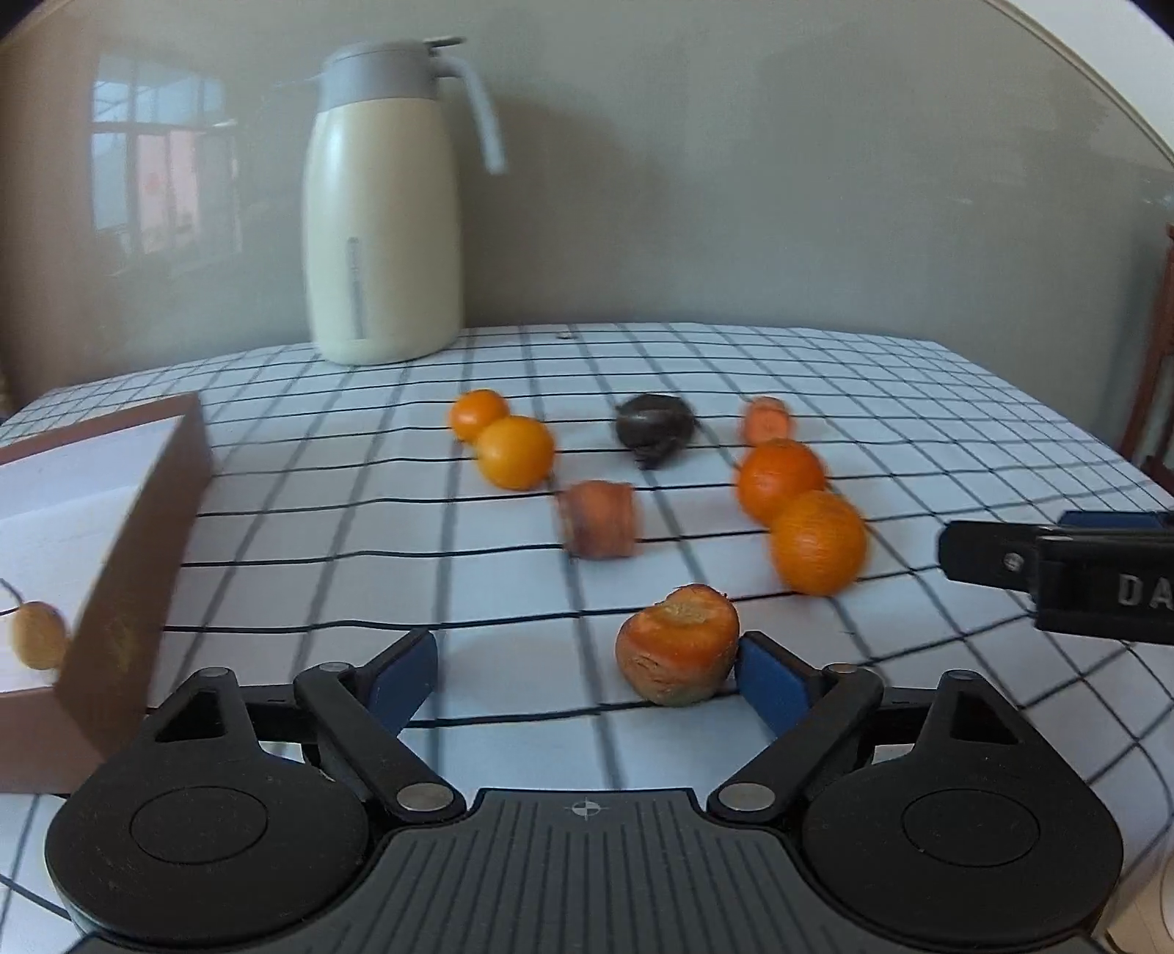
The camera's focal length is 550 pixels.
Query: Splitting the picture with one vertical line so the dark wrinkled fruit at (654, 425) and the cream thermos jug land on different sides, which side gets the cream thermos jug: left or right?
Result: Left
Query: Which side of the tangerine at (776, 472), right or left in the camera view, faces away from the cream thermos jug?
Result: Right
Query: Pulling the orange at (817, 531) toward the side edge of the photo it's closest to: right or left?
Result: Right
